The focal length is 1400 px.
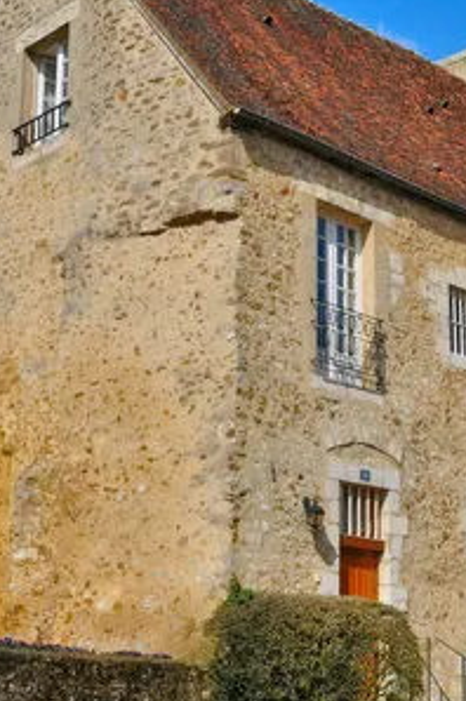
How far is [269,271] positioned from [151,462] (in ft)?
7.44

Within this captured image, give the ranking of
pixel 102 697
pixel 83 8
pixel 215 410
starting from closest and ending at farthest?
pixel 102 697, pixel 215 410, pixel 83 8

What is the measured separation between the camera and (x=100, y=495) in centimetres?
1472

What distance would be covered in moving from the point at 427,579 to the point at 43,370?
4.88 meters

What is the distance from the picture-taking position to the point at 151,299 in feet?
48.1

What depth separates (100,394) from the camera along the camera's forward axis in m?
15.0

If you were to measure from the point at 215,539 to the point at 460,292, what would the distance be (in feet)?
16.5

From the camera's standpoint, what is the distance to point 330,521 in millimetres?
14123

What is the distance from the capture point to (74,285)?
1572 centimetres

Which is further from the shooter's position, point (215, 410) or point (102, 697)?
point (215, 410)

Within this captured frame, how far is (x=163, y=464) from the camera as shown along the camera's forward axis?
14035 mm

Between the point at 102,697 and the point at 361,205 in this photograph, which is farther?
the point at 361,205

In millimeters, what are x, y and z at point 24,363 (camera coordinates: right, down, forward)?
(-2394, 150, 16215)

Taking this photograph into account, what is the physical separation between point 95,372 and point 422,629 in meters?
4.47

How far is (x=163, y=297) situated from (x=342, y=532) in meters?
3.06

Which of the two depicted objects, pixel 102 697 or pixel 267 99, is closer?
pixel 102 697

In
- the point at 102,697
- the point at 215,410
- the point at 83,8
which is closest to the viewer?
the point at 102,697

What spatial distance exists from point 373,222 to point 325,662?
5174 millimetres

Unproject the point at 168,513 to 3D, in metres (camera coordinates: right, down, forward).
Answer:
(-0.64, 1.62, 13.84)

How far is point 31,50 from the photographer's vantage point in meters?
17.4

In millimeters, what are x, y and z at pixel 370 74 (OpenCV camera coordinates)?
(1796, -3604, 18292)

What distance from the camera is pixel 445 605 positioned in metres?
15.4

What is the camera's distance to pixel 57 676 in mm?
11089
